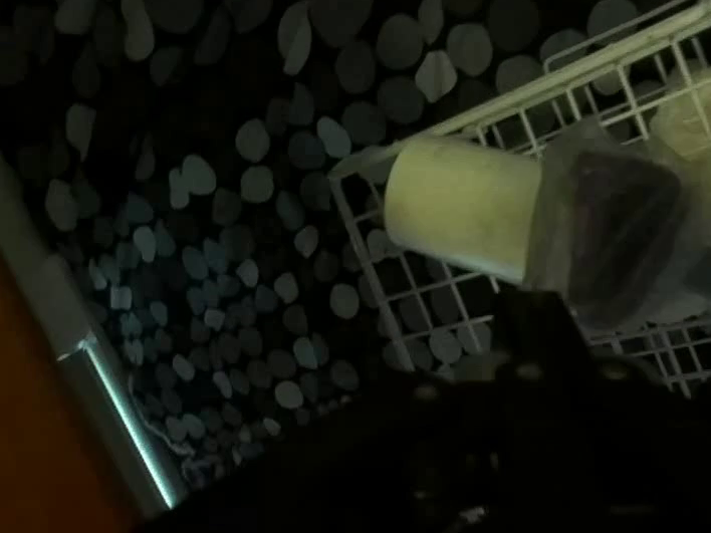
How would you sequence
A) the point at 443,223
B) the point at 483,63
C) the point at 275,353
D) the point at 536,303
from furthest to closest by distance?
the point at 275,353, the point at 483,63, the point at 443,223, the point at 536,303

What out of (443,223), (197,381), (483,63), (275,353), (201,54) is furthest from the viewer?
(197,381)

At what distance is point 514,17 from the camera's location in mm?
699

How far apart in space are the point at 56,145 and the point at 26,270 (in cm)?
25.5

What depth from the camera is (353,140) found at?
2.731 feet

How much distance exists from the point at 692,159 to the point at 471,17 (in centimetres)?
31.1

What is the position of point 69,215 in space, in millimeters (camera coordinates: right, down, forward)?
(-437, -79, 1155)

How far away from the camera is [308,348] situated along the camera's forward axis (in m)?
0.992

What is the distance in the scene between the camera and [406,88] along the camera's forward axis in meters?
0.780

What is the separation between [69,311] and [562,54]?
913 mm

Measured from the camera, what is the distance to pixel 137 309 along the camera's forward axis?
1.160 metres

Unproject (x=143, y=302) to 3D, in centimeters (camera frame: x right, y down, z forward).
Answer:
(-32.4, 5.5, 114.5)

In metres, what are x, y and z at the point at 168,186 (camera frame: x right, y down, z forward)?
(-0.252, -0.109, 1.009)

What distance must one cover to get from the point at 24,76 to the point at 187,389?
51.9 cm

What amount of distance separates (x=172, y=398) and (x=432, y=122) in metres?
0.642

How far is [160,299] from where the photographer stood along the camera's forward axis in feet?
3.686

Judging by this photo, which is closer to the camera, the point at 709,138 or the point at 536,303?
the point at 536,303

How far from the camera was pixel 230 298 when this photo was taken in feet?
3.417

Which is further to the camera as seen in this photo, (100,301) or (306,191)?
(100,301)

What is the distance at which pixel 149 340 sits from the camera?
1164 millimetres

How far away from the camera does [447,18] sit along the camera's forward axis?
0.725 meters

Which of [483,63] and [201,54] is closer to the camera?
[483,63]

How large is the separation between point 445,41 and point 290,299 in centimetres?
40.7
